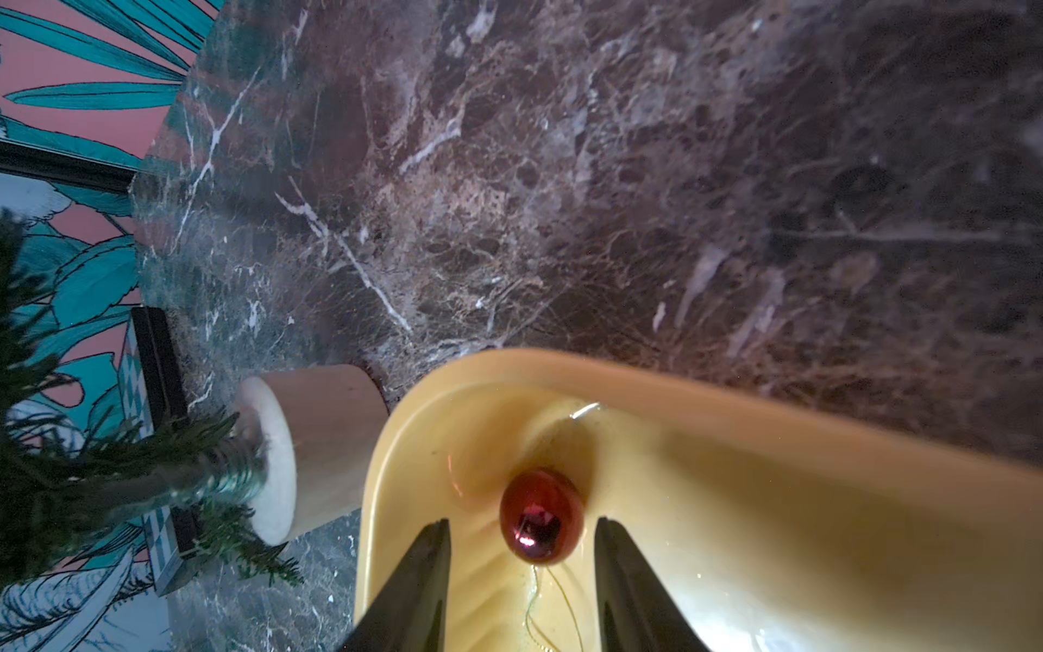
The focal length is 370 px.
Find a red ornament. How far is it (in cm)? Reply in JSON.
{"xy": [541, 506], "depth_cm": 11.6}
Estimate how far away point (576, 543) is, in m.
0.119
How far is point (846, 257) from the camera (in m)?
0.087
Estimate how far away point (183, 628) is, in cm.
46.3
